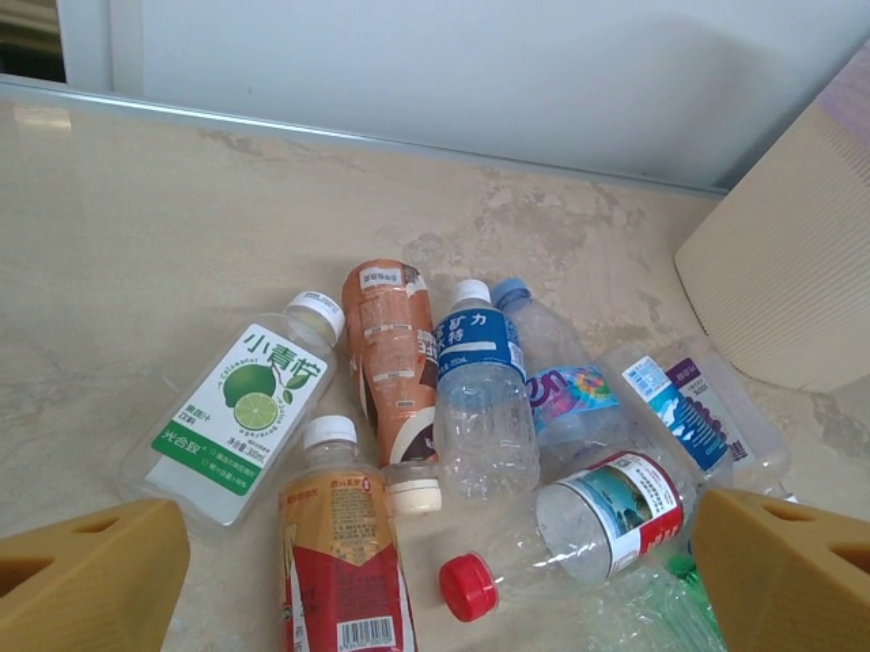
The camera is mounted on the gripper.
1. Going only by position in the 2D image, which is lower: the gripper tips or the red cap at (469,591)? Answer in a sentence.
In the 2D image, the red cap at (469,591) appears lower than the gripper tips.
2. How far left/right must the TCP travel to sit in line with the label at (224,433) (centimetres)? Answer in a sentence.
The left-right offset of the label at (224,433) with respect to the end effector is 10.7 centimetres to the left.
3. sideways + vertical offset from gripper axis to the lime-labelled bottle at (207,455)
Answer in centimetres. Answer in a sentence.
Aligning the claw with the lime-labelled bottle at (207,455) in the gripper's own frame takes 11.2 centimetres to the left and 10.1 centimetres down.
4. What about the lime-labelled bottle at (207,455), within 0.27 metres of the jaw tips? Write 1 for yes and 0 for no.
1
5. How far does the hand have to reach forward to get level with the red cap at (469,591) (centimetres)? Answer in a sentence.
Measured along the approach axis, the fingertips are short of the red cap at (469,591) by 11.8 centimetres.
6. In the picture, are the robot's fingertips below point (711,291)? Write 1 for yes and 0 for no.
1.
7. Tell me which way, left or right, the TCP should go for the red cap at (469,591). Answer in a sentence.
Horizontally, the red cap at (469,591) is offset from the gripper to the right.
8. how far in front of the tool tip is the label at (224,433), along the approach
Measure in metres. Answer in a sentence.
Moving straight along its axis, the tool tip reaches the level of the label at (224,433) after 0.148 metres.
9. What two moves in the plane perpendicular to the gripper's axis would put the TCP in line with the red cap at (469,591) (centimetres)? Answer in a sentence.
The alignment correction needed for the red cap at (469,591) in the end effector's frame is 1.9 centimetres to the right and 17.7 centimetres down.
